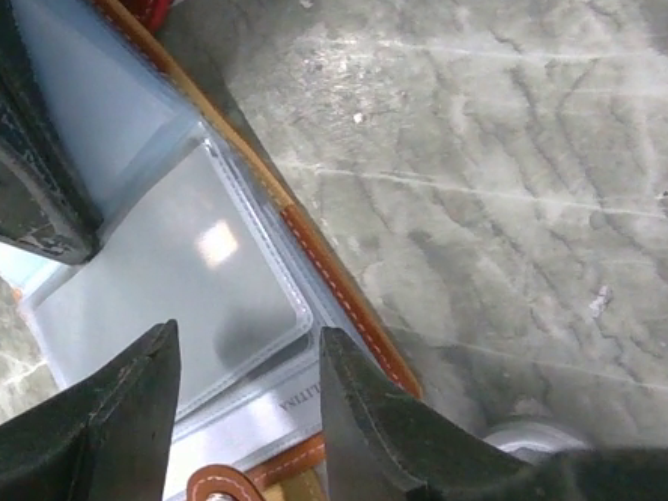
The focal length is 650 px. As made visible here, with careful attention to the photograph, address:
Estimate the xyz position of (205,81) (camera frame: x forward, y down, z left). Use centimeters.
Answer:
(16.3, -4.3, 3.3)

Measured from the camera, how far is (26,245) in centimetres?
17.1

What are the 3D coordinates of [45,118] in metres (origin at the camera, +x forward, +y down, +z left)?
(0.152, -0.032, 0.070)

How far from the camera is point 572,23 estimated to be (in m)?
0.129

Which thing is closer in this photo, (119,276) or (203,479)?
(203,479)

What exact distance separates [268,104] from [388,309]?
0.057m

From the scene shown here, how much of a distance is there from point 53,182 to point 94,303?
0.043 meters

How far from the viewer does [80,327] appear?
0.189 m

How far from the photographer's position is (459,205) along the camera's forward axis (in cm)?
14.5

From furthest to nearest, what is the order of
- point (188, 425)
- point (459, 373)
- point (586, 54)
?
point (188, 425) → point (459, 373) → point (586, 54)

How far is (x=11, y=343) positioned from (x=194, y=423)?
3.40 inches

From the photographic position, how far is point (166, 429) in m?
0.123

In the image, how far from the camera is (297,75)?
15.3cm

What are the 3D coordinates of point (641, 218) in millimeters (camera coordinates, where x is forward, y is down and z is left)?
(132, -6, -59)

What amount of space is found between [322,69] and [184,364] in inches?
3.34

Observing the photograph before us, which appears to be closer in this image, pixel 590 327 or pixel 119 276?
pixel 590 327

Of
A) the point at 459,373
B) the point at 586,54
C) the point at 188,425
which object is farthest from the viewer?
the point at 188,425

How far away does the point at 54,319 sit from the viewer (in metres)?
0.193

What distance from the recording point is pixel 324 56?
150 mm

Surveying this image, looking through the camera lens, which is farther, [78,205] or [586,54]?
[78,205]

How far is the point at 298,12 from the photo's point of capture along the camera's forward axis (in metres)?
0.150

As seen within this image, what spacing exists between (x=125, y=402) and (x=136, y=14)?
10.5 cm
